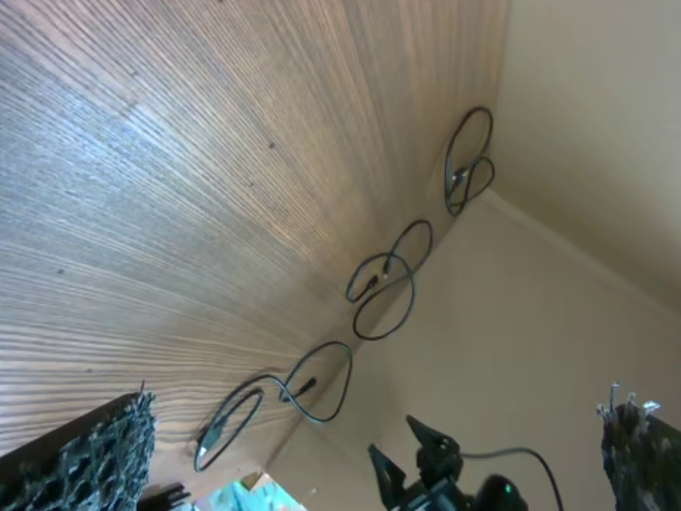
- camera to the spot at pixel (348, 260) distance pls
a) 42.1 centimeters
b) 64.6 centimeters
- b) 64.6 centimeters
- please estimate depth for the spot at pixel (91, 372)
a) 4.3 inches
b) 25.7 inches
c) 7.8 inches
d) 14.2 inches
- d) 14.2 inches
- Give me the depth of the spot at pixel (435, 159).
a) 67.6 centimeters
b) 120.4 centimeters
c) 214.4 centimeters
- a) 67.6 centimeters
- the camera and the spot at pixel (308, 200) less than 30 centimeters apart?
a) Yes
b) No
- b) No
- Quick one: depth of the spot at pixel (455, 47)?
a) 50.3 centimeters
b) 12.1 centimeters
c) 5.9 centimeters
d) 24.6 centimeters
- a) 50.3 centimeters
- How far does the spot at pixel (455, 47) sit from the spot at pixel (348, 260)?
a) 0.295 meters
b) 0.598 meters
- a) 0.295 meters
